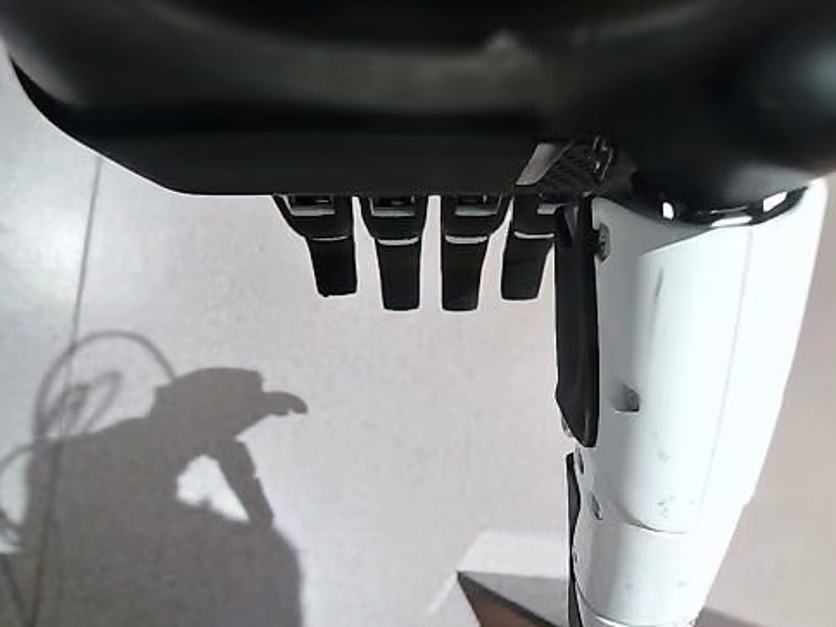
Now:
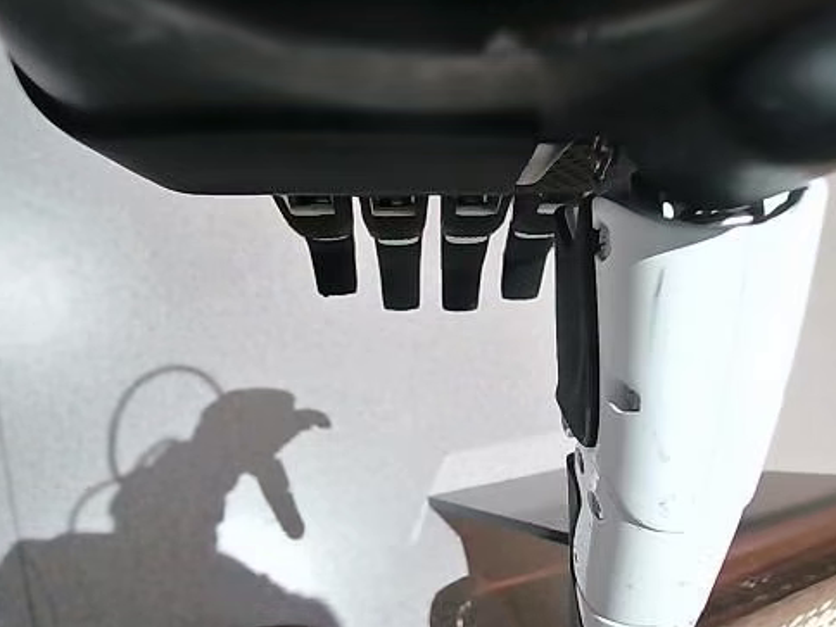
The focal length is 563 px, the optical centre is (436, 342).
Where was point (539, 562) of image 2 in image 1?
out of view
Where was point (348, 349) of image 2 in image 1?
[417, 394]
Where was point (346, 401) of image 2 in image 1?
[403, 446]
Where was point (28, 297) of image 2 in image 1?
[134, 256]
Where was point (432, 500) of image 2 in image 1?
[460, 576]
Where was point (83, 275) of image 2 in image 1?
[191, 250]
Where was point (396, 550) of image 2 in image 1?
[414, 619]
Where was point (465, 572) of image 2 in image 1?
out of view
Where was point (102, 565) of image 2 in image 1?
[123, 549]
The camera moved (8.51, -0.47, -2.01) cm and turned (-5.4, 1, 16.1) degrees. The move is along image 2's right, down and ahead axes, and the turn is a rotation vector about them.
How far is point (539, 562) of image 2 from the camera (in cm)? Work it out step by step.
Match in image 1: out of view, so can't triangulate
Estimated depth ≈ 69.2 cm
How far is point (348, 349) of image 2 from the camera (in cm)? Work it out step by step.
Match in image 1: (417, 394)
Lens distortion: small
Without the rotation = (417, 394) rotated by (5.4, -1, -16.1) degrees = (415, 346)
Shift in x = 415 - 348 = 67 px
Pixels from centre = 415 - 436 = -21 px
Depth = (focal length · move right - pixels from centre · move ahead) / shift = (563 · 8.51 - (-21) · (-2.01)) / 67 = (4791.13 - 42.21) / 67 = 4748.92 / 67 = 70.9 cm
